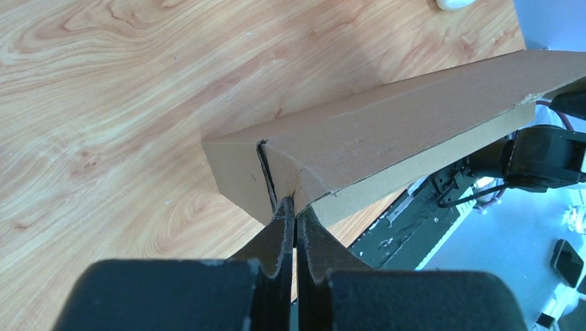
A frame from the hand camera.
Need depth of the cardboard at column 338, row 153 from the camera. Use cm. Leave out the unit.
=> 14.7
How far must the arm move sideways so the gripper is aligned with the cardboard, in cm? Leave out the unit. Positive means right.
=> 2.1
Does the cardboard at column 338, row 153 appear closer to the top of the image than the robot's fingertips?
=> yes
